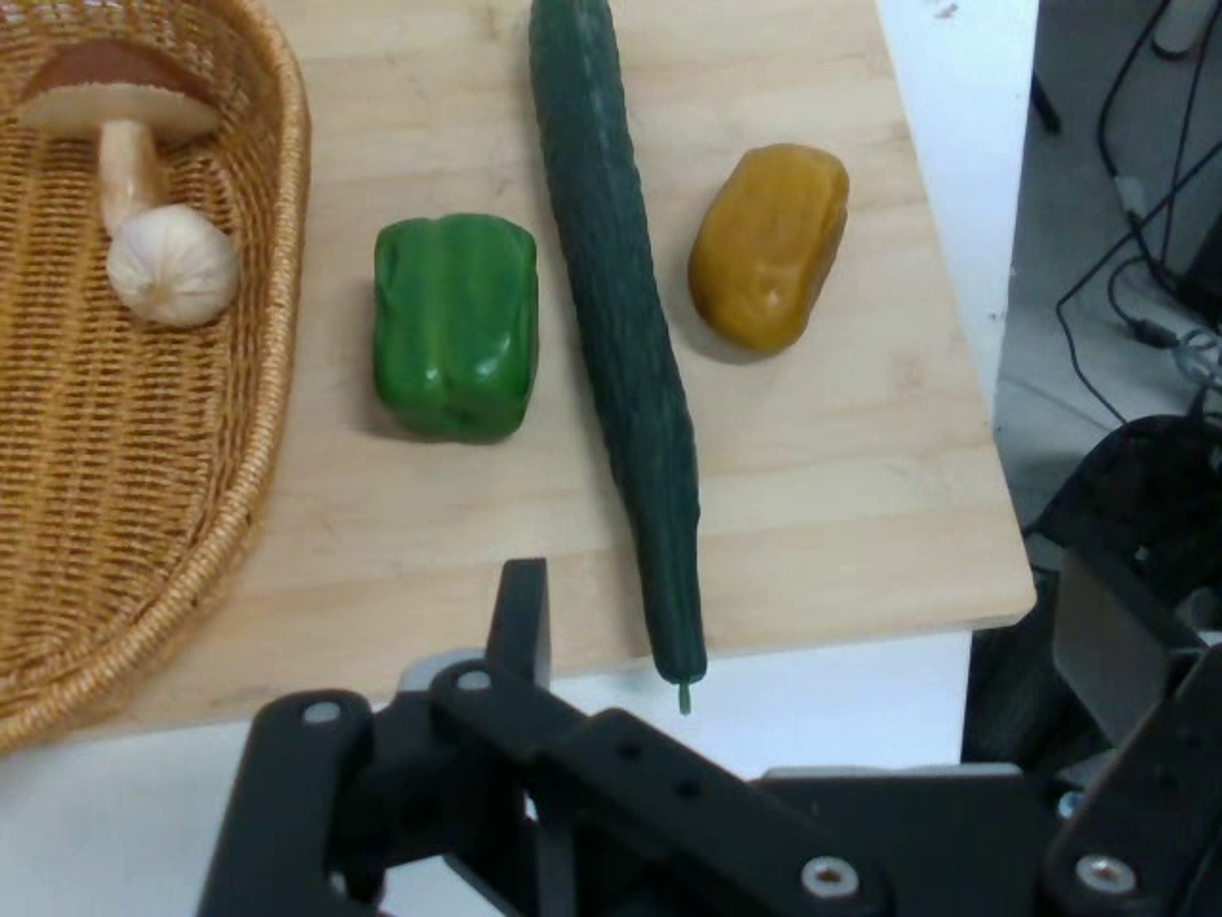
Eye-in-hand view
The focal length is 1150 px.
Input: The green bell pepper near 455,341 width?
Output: I'd estimate 61 millimeters.
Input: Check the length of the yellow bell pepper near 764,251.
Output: Roughly 87 millimeters.
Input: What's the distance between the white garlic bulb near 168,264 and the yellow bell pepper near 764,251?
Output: I get 235 millimeters.
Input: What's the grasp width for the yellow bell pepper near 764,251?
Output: Approximately 54 millimeters.
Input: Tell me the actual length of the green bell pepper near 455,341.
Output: 88 millimeters.
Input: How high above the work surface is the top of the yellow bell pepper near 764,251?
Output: Its top is 66 millimeters up.
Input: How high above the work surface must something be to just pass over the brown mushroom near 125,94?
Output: Its top is 89 millimeters up.
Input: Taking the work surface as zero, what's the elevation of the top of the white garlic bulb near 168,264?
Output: Its top is 69 millimeters up.
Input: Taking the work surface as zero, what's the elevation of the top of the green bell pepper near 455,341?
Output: It reaches 78 millimeters.
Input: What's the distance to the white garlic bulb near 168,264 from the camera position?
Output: Its depth is about 458 millimeters.
